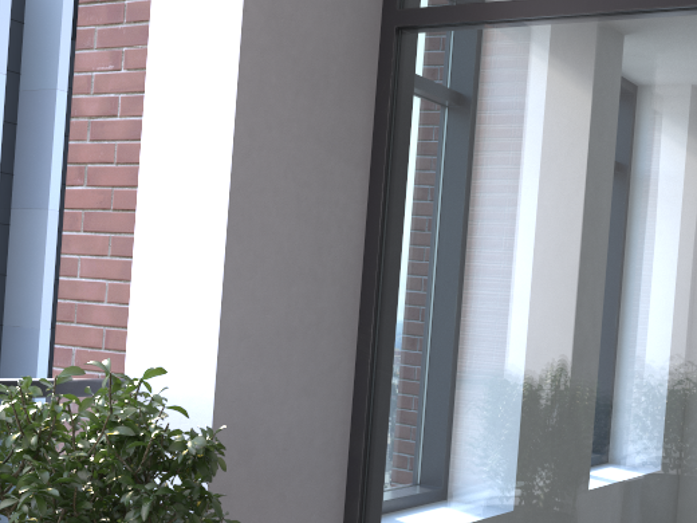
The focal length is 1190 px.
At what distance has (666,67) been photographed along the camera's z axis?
12.0 feet

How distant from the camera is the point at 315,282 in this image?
3889 millimetres

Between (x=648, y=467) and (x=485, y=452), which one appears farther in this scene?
(x=485, y=452)

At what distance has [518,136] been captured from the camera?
3.90 meters

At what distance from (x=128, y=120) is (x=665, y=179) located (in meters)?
1.66

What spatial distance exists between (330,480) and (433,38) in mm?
1545

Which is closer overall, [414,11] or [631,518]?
[631,518]

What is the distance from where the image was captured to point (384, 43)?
4165 mm

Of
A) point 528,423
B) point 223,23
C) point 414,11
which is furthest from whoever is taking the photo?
point 414,11

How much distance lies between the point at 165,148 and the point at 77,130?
0.37 m

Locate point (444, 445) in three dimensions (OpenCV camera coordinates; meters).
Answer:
(0.32, 0.62, 3.95)

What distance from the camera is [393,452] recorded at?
13.3 feet

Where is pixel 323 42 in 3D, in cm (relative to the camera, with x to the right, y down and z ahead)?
(-8, -70, 387)

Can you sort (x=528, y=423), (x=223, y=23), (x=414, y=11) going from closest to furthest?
(x=223, y=23) → (x=528, y=423) → (x=414, y=11)

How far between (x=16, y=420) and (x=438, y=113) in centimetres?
195

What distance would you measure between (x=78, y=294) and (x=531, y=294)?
1445 millimetres

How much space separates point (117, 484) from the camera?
2659mm

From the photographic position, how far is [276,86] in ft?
12.0

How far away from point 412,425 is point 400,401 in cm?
9

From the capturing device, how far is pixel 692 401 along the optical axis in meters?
3.54

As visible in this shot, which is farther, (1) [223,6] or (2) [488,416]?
(2) [488,416]

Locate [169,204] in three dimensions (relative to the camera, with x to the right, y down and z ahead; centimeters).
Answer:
(-54, -17, 359)

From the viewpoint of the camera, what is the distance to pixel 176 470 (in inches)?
107
